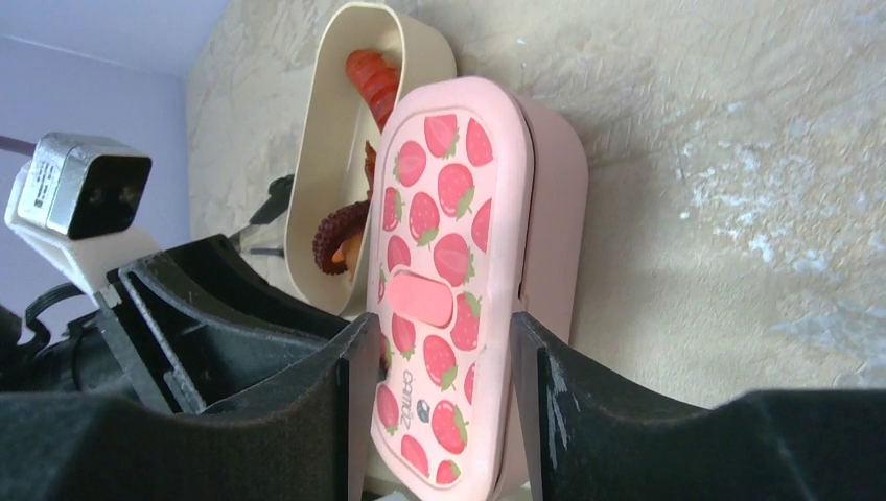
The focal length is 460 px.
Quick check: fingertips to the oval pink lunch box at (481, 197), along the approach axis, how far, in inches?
2.1
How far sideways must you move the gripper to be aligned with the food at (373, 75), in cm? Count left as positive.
+4.4
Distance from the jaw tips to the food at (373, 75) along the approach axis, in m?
0.180
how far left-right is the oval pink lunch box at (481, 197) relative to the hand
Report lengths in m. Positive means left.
-0.013
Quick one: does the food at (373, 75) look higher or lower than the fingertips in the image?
higher
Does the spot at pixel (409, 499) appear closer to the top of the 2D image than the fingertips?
no
